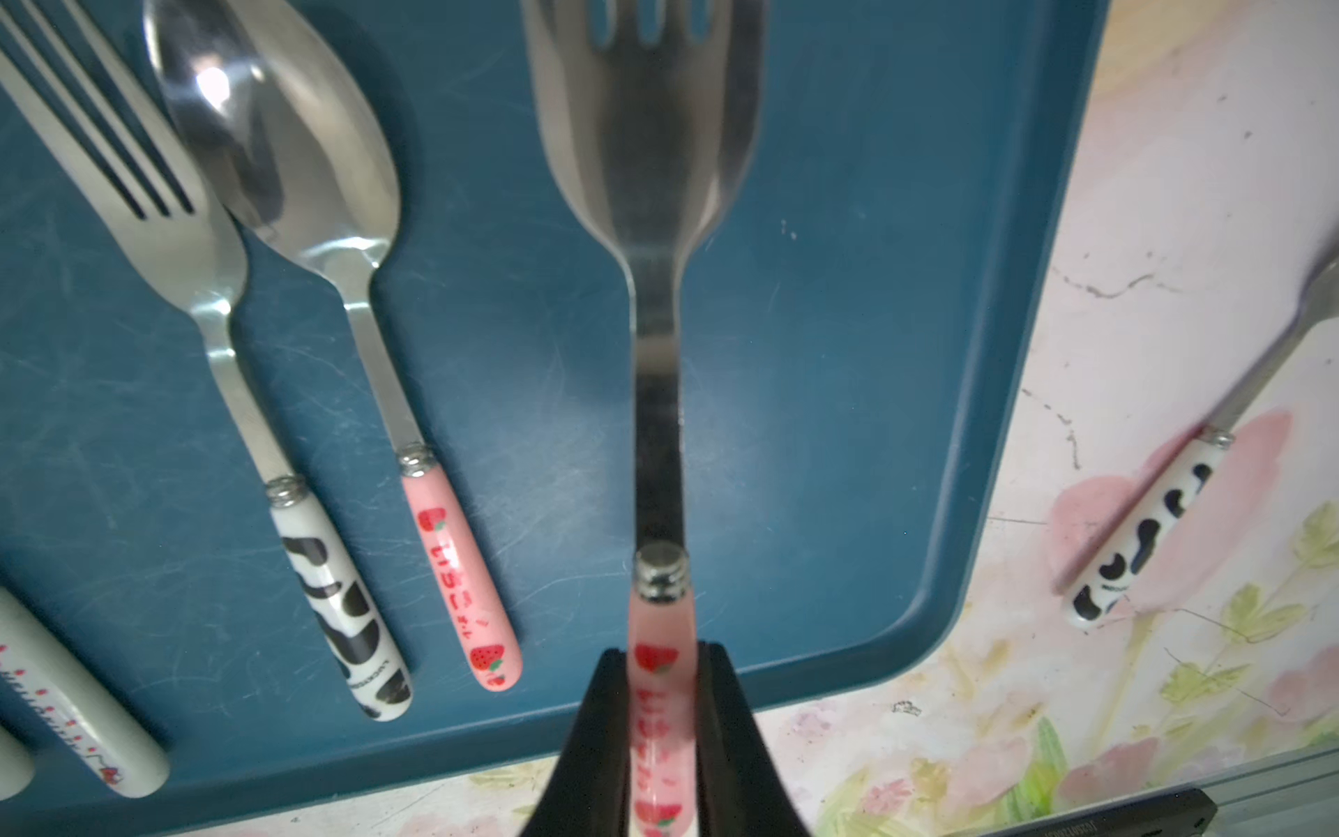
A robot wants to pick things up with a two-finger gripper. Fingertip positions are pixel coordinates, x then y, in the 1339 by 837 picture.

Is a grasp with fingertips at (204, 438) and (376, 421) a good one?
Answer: No

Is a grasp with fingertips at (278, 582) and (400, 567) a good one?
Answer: Yes

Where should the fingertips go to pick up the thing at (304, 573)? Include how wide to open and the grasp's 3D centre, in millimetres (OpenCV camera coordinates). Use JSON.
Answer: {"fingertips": [[271, 575], [396, 555]], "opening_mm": 34, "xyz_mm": [-95, 42, 135]}

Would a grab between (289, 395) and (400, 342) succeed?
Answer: No

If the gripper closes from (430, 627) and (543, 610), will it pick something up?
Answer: Yes

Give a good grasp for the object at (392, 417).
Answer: [[389, 535], [508, 512]]

